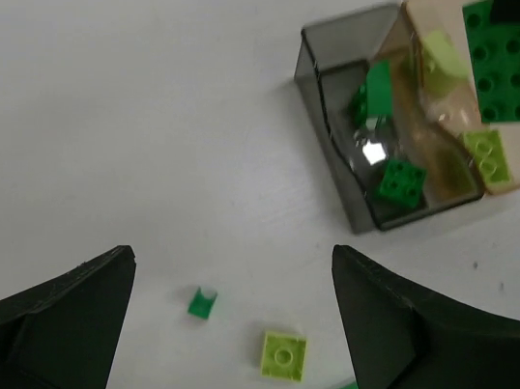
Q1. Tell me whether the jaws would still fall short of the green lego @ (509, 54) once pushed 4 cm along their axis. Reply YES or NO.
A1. YES

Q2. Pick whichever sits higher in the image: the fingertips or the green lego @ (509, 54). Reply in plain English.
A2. The green lego @ (509, 54) is higher in the image.

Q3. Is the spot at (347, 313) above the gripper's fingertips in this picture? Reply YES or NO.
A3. NO.

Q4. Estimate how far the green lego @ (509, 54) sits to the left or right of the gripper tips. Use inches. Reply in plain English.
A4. The off-center distance of the green lego @ (509, 54) from the gripper centerline is 5.2 in right.

